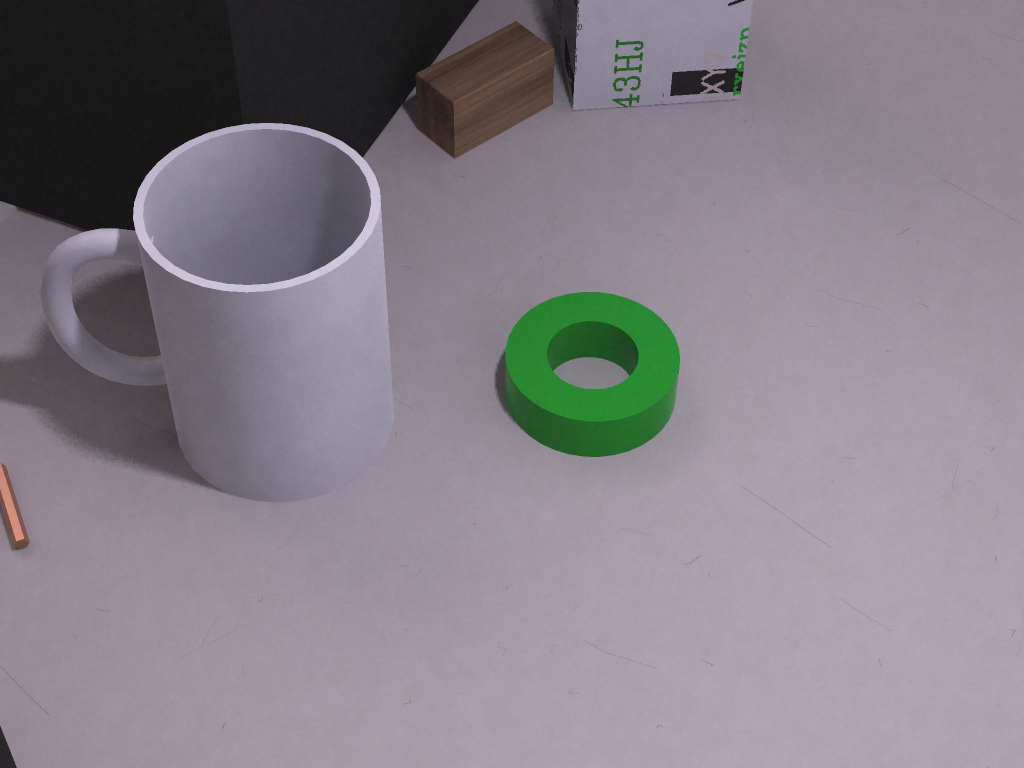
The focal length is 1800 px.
Q: depth of the block located at (485,89)
A: Its depth is about 0.707 m.
Q: Distance between the block located at (485,89) and the mug located at (258,351) please
A: I'd say 0.201 m.
Q: What's the distance from my viewpoint to the mug located at (258,351)?
A: Its depth is about 0.549 m.
Q: How far from the camera would you say the spot at (522,361) is?
A: Somewhere near 0.624 m.
Q: How far does the spot at (937,734) lie from the point of view of this shot?
A: Depth: 0.550 m.
Q: In this image, is the spot at (216,86) over 0.84 m away from the camera? Return a boolean.
A: false
